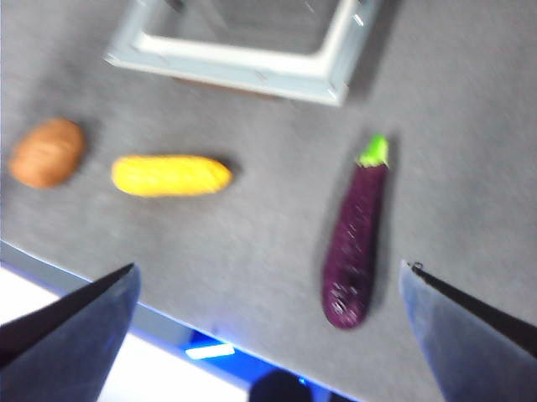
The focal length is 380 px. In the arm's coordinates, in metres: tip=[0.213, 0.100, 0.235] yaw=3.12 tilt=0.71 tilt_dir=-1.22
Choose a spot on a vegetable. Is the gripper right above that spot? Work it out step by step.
Vegetable: pixel (349, 265)
Spot straight below the gripper: (343, 292)
Gap right in the picture ≈ 0.006 m
Gap up in the picture ≈ 0.022 m
Picture right, in the arm's axes = (cos(yaw), sin(yaw)) = (cos(3.12), sin(3.12)) = (-1.000, 0.022)
Picture up, in the arm's axes = (-sin(yaw), cos(yaw)) = (-0.022, -1.000)
Move = gap right × picture right + gap up × picture up = 0.006 × (-1.000, 0.022) + 0.022 × (-0.022, -1.000) = (-0.006, -0.022) m
Target = tip + move = (0.213, 0.100) + (-0.006, -0.022) = (0.207, 0.078) m
Length of the move = √((-0.006)² + (-0.022)²) = 0.023 m
Lined up (within 0.02 m)? 0.023 ≥ 0.02, so no
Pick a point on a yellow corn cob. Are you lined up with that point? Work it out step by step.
Yellow corn cob: pixel (138, 175)
Spot straight below the gripper: (343, 292)
Gap right in the picture ≈ -0.206 m
Gap up in the picture ≈ 0.120 m
Picture right, in the arm's axes = (cos(yaw), sin(yaw)) = (cos(3.12), sin(3.12)) = (-1.000, 0.022)
Picture up, in the arm's axes = (-sin(yaw), cos(yaw)) = (-0.022, -1.000)
Move = gap right × picture right + gap up × picture up = -0.206 × (-1.000, 0.022) + 0.120 × (-0.022, -1.000) = (0.203, -0.125) m
Target = tip + move = (0.213, 0.100) + (0.203, -0.125) = (0.416, -0.025) m
Length of the move = √(0.203² + (-0.125)²) = 0.238 m
Lined up (within 0.02 m)? 0.238 ≥ 0.02, so no
